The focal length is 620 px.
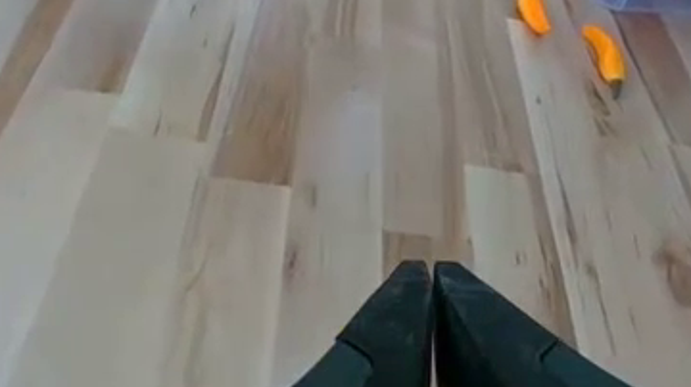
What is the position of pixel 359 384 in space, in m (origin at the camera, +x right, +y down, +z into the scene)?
(0.002, 0.019, 0.063)

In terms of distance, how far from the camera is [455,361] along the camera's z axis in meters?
0.083

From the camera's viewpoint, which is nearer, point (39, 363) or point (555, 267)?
point (39, 363)

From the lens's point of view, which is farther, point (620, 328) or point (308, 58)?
point (308, 58)

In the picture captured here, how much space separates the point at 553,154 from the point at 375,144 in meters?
0.103

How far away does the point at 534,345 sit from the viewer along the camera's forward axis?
72 millimetres

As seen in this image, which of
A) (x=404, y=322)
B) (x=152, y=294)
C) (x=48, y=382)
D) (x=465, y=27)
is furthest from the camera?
(x=465, y=27)

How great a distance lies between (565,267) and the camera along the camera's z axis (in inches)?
11.59

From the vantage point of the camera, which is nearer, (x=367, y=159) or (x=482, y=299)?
(x=482, y=299)

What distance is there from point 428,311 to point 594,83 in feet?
1.151

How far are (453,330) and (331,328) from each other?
17.8 cm

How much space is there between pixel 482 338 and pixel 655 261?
10.65 inches

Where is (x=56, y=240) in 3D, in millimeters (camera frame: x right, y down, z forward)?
(-118, 19, 261)

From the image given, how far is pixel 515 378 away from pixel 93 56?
319 millimetres

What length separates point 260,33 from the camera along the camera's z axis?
36.6cm

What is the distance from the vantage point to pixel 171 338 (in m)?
0.243

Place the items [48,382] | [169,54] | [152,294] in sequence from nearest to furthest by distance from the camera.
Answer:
[48,382]
[152,294]
[169,54]

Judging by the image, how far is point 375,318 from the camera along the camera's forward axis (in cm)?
8.1

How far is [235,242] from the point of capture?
0.898 ft

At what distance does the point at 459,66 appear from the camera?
37.8 cm

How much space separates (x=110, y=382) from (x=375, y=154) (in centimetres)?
16.1

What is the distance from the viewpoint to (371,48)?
37.4 centimetres

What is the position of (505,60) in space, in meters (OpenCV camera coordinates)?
(0.102, -0.085, 0.390)
